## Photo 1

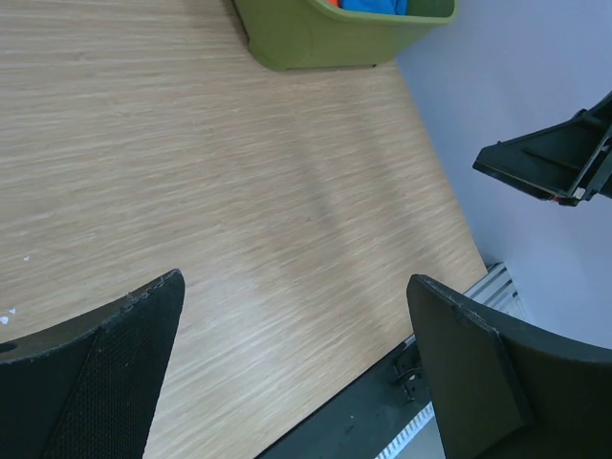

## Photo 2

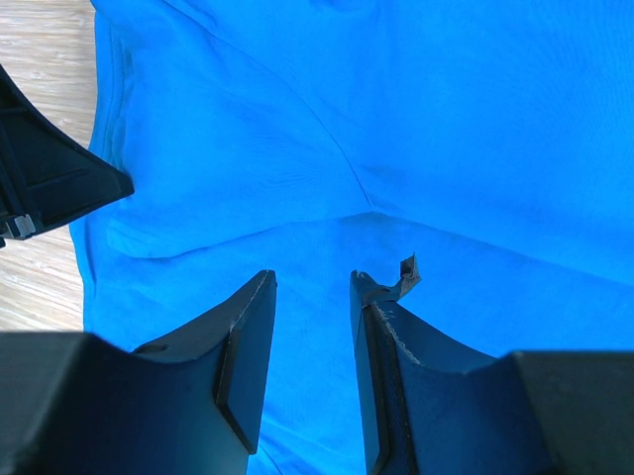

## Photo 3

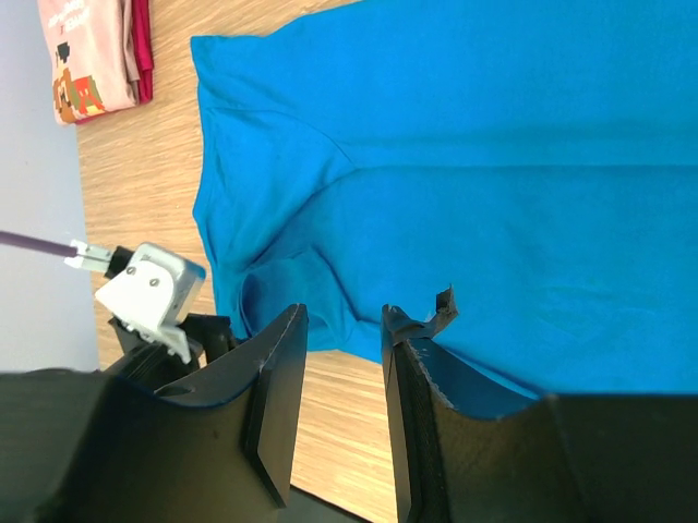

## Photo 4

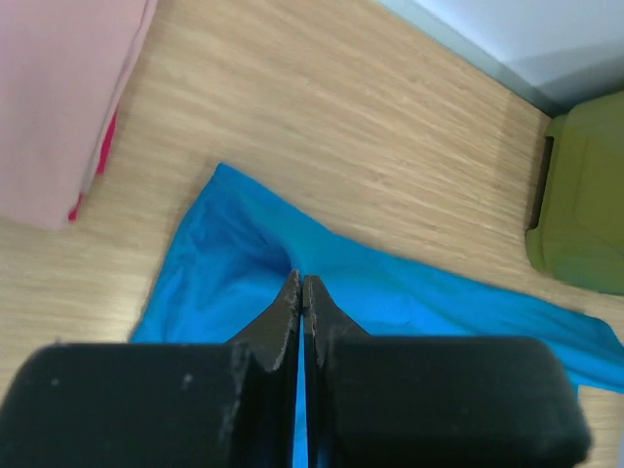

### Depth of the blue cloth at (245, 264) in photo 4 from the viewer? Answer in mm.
approximately 310 mm

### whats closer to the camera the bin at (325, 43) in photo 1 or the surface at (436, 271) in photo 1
the bin at (325, 43) in photo 1

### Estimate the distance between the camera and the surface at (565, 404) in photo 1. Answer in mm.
approximately 62 mm

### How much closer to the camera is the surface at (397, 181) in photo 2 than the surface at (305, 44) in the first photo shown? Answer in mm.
341 mm

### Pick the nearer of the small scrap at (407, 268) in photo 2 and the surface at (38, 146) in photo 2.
the small scrap at (407, 268) in photo 2

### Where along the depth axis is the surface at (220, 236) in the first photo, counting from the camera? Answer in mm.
approximately 496 mm

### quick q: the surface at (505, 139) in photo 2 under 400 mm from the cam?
yes

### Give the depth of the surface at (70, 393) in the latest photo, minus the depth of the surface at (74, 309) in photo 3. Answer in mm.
-698 mm

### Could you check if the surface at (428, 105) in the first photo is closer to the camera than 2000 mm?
yes

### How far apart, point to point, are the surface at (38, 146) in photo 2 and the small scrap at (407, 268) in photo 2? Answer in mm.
approximately 206 mm

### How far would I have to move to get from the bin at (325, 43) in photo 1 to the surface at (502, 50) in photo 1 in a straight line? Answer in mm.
approximately 373 mm

